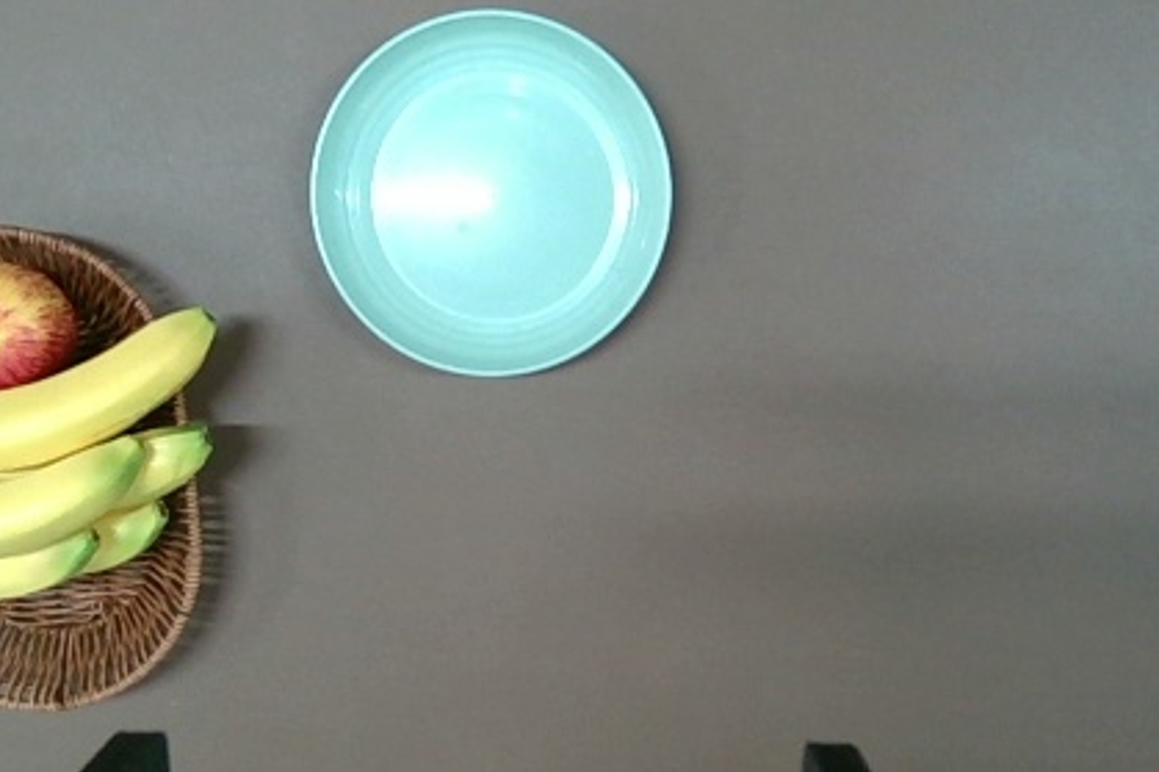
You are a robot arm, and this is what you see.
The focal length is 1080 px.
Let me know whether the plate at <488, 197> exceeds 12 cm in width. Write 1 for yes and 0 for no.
1

